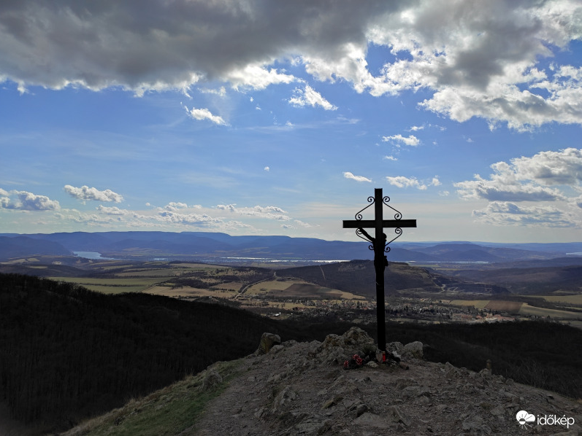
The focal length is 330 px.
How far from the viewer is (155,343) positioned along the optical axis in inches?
2821

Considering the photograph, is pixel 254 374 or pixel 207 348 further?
pixel 207 348

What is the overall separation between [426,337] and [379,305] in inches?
2656

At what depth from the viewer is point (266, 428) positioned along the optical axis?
10.9m

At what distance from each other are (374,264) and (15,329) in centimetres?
7184

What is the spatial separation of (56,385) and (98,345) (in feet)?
41.8

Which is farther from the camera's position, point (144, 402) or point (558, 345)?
point (558, 345)

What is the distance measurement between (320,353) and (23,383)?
181ft

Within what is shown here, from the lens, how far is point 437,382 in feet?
38.5

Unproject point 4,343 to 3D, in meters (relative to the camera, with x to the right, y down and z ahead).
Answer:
(-48.49, 21.36, 56.31)

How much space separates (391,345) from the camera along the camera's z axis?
19892 mm

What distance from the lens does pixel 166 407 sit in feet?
55.7

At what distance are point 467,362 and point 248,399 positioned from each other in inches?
2133

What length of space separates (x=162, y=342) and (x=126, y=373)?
14.4 meters

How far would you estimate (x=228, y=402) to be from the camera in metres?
14.8

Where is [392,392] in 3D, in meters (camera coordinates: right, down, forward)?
(3.28, 5.68, 10.75)

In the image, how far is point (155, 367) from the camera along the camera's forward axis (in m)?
62.8

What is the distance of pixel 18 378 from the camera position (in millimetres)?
49840

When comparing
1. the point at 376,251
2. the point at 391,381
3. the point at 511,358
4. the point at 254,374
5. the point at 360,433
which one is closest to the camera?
the point at 360,433

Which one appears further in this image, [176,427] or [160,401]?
[160,401]

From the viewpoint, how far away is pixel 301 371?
15.1 metres

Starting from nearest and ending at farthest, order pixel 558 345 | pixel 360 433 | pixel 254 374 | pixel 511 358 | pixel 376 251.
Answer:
pixel 360 433 → pixel 376 251 → pixel 254 374 → pixel 511 358 → pixel 558 345

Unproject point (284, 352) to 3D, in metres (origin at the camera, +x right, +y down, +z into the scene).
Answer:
(-0.42, 8.65, 21.23)
